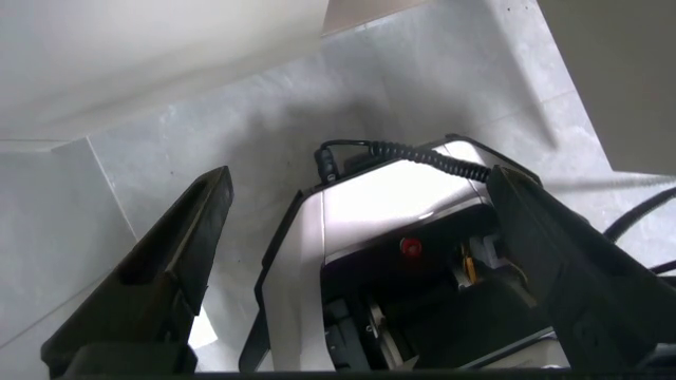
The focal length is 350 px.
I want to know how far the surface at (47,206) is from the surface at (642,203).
Around 1124 mm.
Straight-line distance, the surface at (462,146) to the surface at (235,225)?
Around 445 mm.
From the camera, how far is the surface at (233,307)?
Around 721 mm.
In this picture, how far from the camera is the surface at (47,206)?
Around 465 mm.
